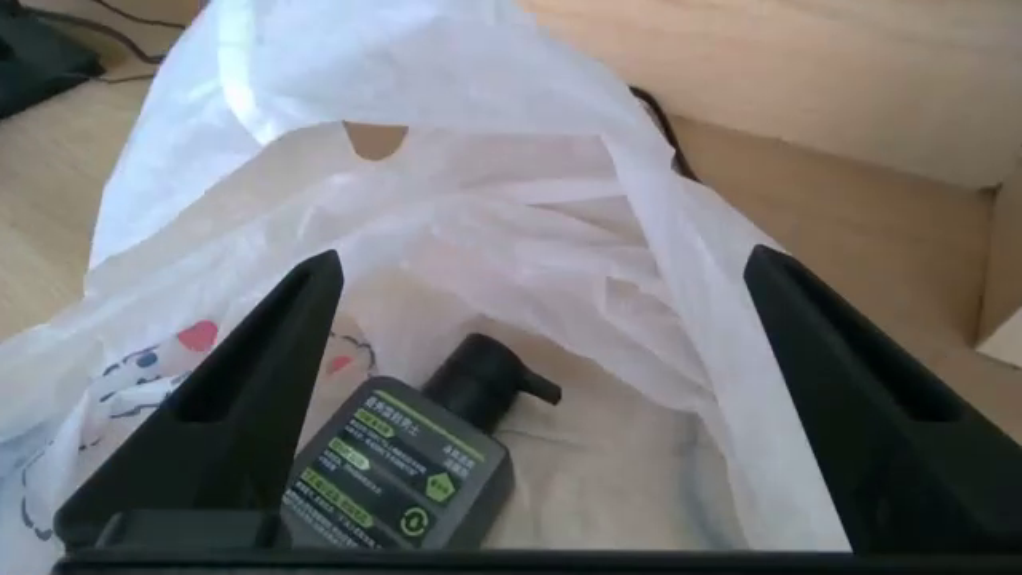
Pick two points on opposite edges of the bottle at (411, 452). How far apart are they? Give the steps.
Physical span ≈ 6.5 cm
Edges: (339, 409), (502, 507)
Span in pixels = √((502 − 339)² + (507 − 409)²) = 190 px
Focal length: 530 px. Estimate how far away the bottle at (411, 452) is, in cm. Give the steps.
Distance = focal length × physical span ÷ span in pixels = 530 × 6.5 ÷ 190 = 18.1 cm
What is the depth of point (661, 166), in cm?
15.6
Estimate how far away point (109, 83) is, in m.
0.461
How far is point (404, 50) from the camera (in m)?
0.128
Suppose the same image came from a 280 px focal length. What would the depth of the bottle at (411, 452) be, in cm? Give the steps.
Distance = focal length × physical span ÷ span in pixels = 280 × 6.5 ÷ 190 = 9.6 cm
